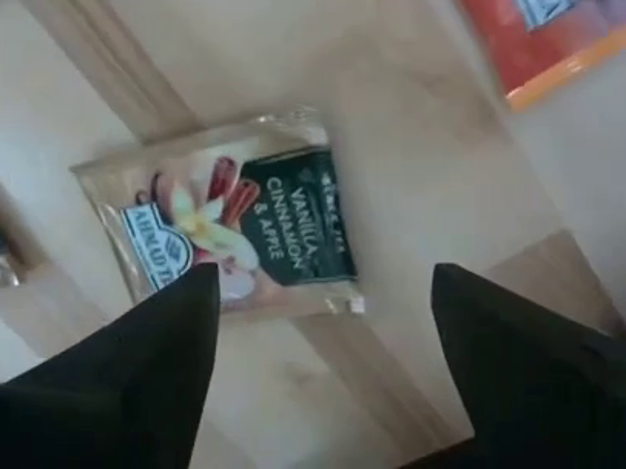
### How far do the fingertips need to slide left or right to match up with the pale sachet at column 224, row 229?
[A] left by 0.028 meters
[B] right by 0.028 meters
[A]

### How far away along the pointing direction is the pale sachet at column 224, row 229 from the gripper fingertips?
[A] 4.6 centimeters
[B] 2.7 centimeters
[A]

